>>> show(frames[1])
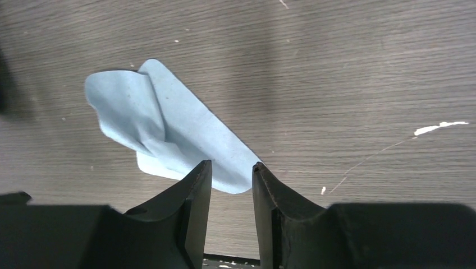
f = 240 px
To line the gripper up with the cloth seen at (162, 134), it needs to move 5.8 cm to the left.
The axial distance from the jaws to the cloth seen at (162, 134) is 5.2 cm.
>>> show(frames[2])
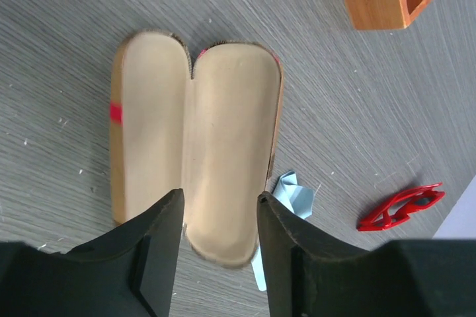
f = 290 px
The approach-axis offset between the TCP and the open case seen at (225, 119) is 6.5 cm.
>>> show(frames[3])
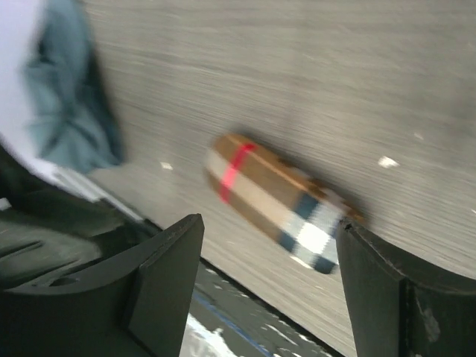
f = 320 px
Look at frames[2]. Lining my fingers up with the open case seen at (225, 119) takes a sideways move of 0.4 cm to the right.
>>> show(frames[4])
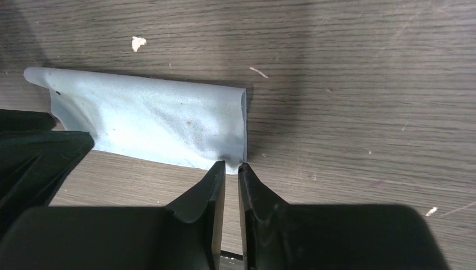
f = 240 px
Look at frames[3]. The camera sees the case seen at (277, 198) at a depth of 24.7 cm.
